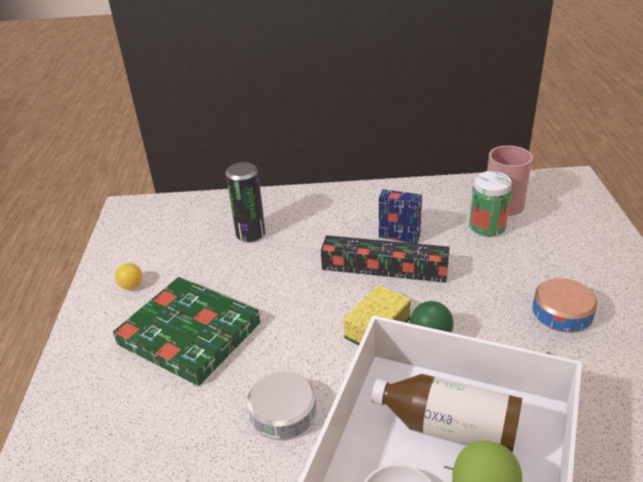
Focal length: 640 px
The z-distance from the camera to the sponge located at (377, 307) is 91.1 cm.
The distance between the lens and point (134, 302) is 100.7 cm.
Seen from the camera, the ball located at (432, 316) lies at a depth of 86.8 cm.
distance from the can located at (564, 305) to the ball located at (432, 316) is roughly 19.4 cm
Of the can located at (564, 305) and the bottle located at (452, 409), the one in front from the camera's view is the bottle.
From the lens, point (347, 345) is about 91.2 cm away.
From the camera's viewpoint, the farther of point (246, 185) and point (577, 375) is point (246, 185).
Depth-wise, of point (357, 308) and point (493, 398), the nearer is point (493, 398).
